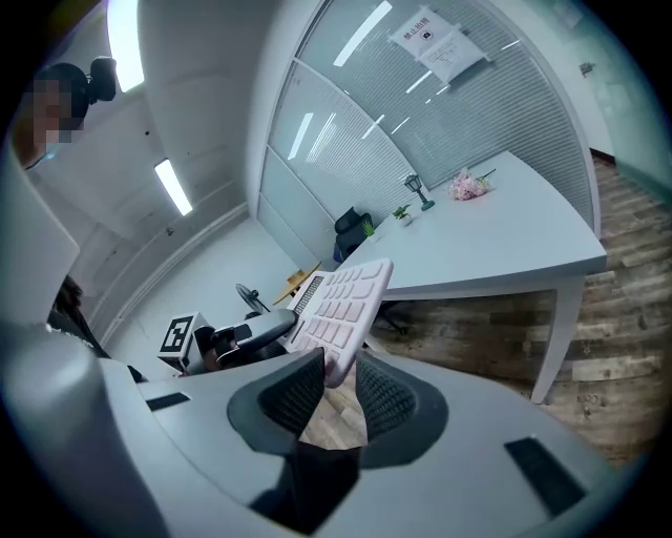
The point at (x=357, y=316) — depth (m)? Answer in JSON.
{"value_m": 0.118}
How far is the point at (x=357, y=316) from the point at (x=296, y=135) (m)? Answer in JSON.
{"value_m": 2.022}
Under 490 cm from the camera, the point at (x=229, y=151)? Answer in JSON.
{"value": true}
